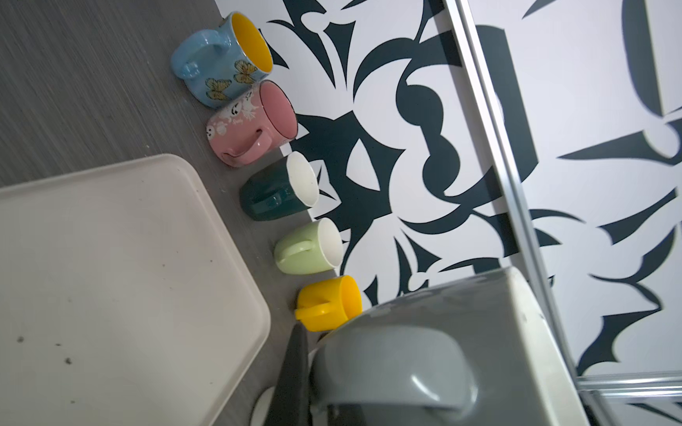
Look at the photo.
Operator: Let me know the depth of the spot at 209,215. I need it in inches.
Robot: Roughly 14.2 inches from the viewpoint.
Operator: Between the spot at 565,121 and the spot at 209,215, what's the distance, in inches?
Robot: About 23.8 inches, straight-line.
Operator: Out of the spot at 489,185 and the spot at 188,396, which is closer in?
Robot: The spot at 188,396, it seems.
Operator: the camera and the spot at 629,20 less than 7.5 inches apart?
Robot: No
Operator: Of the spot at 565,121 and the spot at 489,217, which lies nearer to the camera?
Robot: That's the spot at 565,121.
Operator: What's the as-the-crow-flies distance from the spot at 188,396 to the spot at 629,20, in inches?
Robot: Around 29.9 inches.
